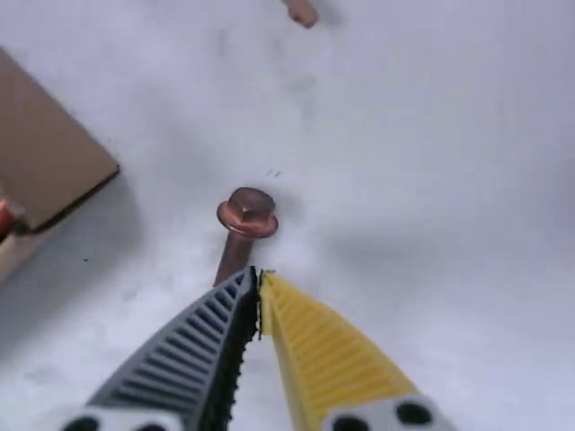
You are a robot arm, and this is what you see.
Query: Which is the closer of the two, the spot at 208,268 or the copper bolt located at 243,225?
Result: The copper bolt located at 243,225 is nearer the lens.
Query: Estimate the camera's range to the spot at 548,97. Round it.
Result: The depth is 13 cm.
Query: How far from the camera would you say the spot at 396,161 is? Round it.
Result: Around 14 cm.
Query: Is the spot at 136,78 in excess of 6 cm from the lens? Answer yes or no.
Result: Yes.
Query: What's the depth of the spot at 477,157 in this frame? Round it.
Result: 14 cm.
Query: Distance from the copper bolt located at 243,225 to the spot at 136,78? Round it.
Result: Somewhere around 6 cm.
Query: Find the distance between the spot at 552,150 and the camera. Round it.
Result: Approximately 13 cm.
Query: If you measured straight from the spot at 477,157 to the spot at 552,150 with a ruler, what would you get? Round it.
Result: Looks like 2 cm.
